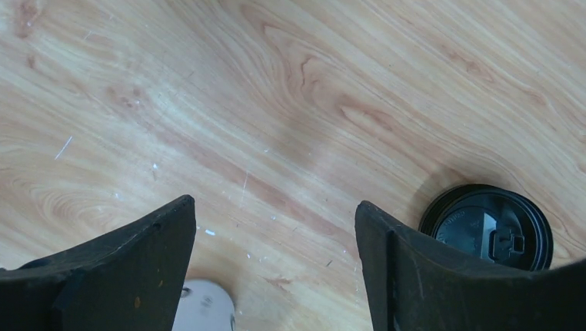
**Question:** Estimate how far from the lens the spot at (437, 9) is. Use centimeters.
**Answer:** approximately 25.3 cm

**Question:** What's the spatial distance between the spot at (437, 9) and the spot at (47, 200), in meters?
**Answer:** approximately 0.343 m

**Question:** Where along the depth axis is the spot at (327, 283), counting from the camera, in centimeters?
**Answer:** approximately 29.2 cm

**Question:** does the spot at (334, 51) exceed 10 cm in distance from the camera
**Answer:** yes

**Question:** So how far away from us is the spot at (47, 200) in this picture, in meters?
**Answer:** approximately 0.259 m

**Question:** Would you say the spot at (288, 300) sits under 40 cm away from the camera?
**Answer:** yes

